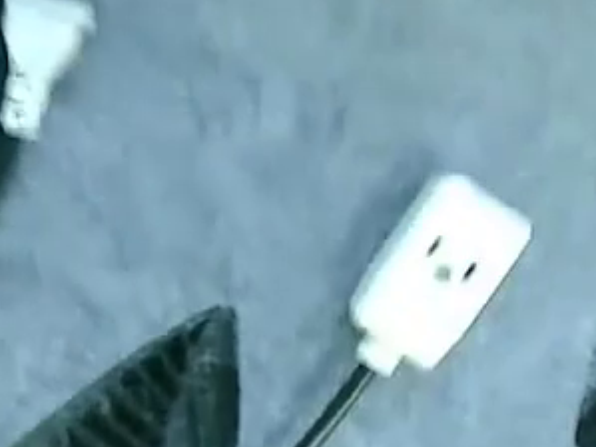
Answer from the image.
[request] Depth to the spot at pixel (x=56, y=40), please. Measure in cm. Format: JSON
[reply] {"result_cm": 24.2}
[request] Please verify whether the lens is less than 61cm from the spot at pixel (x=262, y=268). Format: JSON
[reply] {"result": true}
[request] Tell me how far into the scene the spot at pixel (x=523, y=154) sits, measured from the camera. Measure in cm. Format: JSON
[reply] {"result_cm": 26.2}
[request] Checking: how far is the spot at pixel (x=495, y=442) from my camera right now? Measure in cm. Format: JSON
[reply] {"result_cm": 26.3}
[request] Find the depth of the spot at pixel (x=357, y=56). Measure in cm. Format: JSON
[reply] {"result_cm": 25.8}
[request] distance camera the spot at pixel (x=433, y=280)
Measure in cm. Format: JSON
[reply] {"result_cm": 24.1}
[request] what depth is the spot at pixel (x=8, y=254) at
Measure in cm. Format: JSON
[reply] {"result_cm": 25.2}
